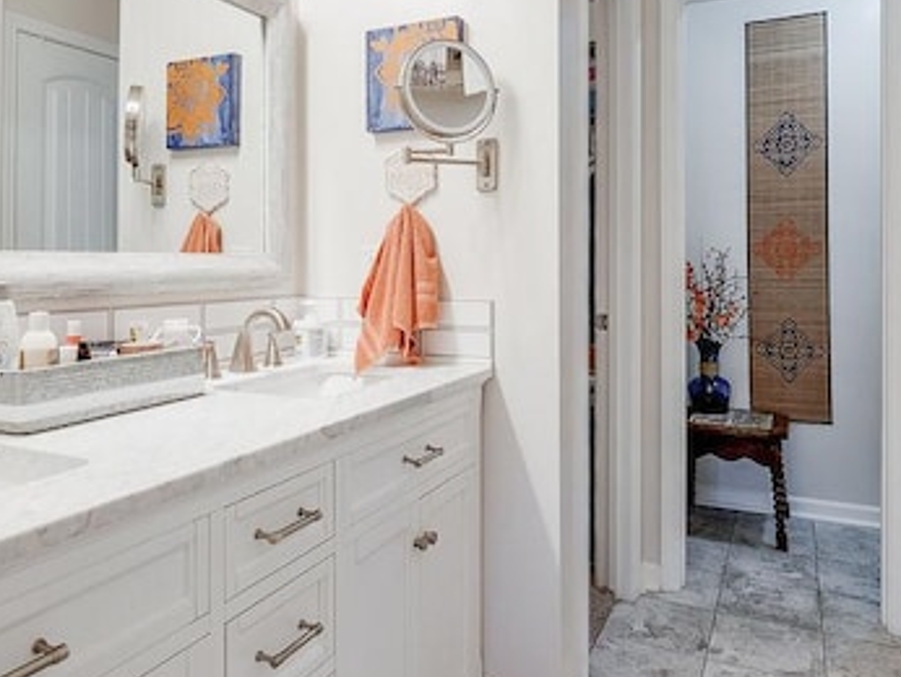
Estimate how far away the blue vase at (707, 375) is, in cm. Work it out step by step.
Edge pixels: (706, 336), (706, 414)
Actual size ~ 33.9 cm
Size in the image = 414 - 336 = 78 px
Focal length ~ 730 px
Distance from the camera = focal length * actual size / size in the image = 730 * 33.9 / 78 = 317.3 cm
